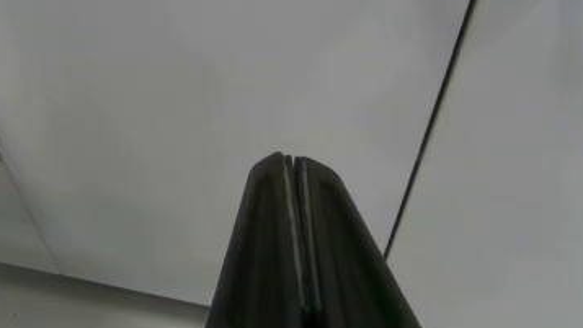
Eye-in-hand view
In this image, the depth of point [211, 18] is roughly 37.5 centimetres.
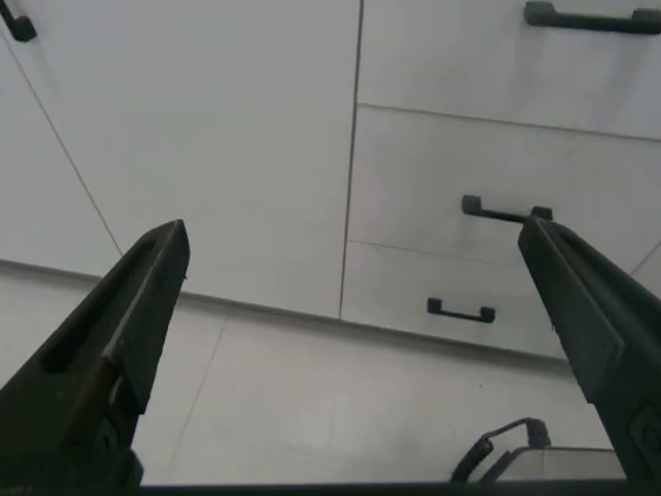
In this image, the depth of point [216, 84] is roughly 45.4 centimetres.
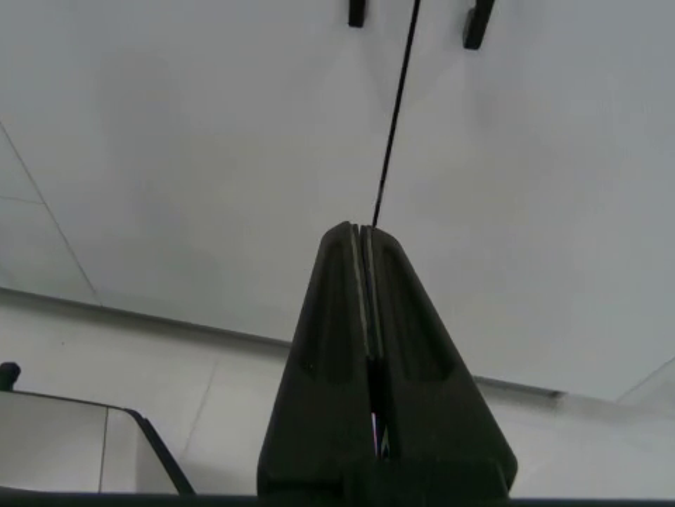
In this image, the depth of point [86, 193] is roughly 51.1 centimetres.
